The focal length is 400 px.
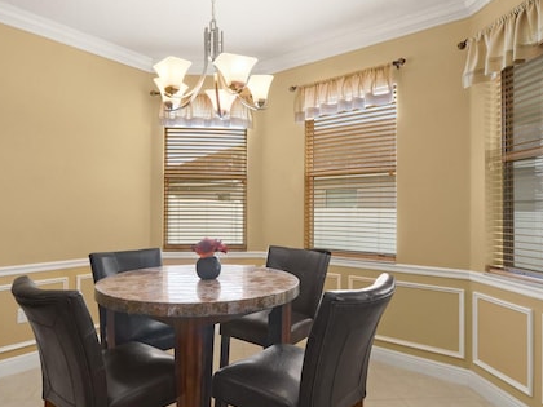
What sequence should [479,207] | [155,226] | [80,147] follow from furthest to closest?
1. [155,226]
2. [80,147]
3. [479,207]

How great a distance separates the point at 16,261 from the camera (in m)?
3.00

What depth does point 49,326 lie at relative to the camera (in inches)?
57.8

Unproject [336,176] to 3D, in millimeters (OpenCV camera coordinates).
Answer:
(594, -253, 3670)

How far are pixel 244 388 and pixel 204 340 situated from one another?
368 mm

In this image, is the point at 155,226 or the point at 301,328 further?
the point at 155,226

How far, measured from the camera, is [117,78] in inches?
144

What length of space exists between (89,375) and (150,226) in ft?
8.59

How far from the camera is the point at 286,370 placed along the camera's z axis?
1.76 m

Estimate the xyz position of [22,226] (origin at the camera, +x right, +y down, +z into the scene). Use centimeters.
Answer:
(-197, 18, 303)

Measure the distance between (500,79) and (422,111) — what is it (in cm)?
56

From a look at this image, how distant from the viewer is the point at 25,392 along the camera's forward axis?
271 cm

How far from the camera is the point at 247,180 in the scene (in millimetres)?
4116

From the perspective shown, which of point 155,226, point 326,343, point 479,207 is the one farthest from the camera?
point 155,226

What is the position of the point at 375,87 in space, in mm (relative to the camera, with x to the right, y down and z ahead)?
(860, -972, 3313)

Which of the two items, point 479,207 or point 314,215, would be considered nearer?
point 479,207

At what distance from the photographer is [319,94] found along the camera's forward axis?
362 cm

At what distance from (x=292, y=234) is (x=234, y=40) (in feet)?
6.25

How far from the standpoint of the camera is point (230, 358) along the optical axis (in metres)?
3.32

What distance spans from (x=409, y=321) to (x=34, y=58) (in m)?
3.70

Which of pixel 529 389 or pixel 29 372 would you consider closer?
pixel 529 389

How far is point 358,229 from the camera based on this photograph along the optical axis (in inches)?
141

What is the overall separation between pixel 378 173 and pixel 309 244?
3.04 ft
